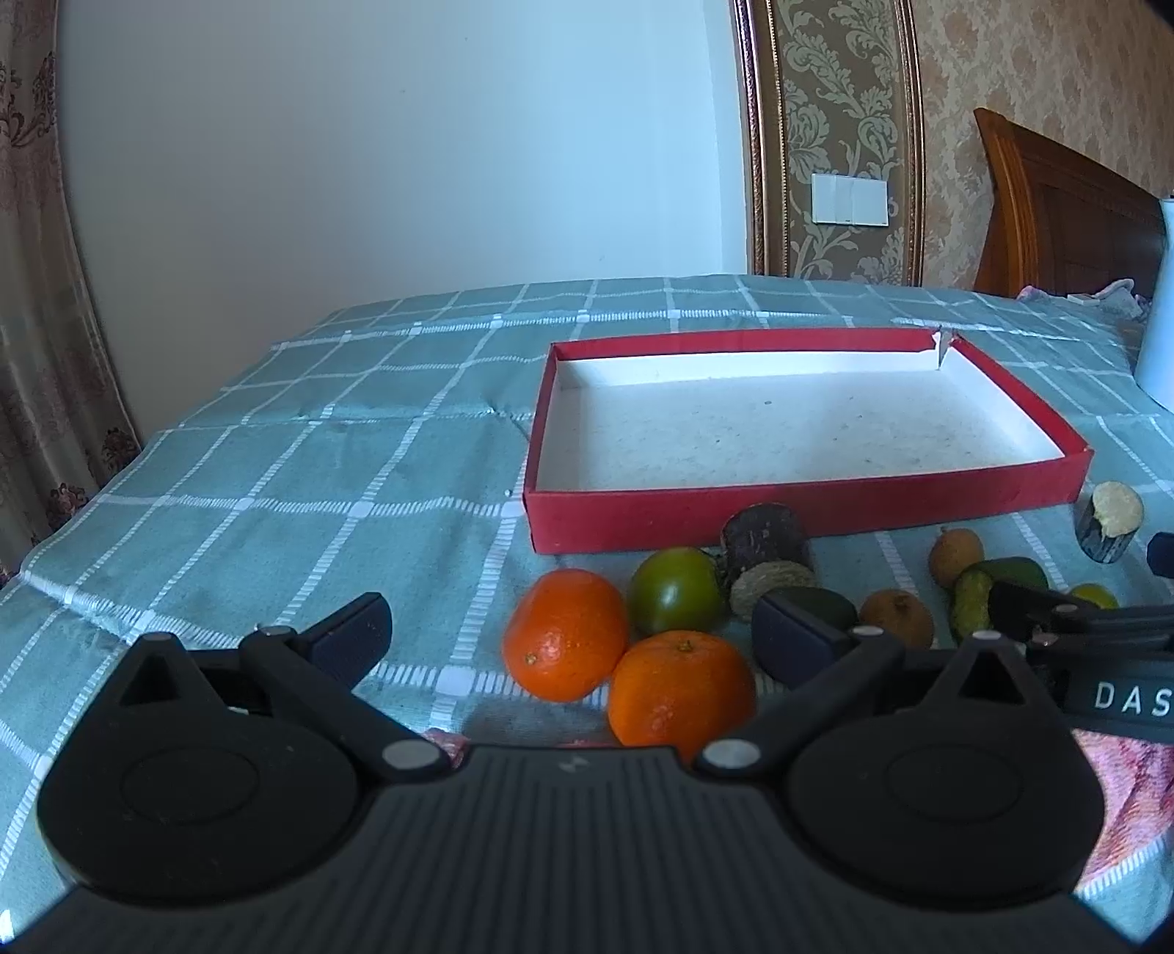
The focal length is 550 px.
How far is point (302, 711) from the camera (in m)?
0.069
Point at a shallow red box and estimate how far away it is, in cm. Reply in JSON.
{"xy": [862, 428], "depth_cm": 30.2}
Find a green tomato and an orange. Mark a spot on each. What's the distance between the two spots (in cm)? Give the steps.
Green tomato: at (674, 591), depth ≈ 17.7 cm
Orange: at (564, 641), depth ≈ 15.4 cm
Difference in the image plane ≈ 3.7 cm
Depth difference = 17.7 - 15.4 = 2.3 cm
Straight-line distance = sqrt(difference in the image plane^2 + depth difference^2) = sqrt(3.7^2 + 2.3^2) = 4.4 cm
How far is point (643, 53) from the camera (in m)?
0.713
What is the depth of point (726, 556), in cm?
19.4
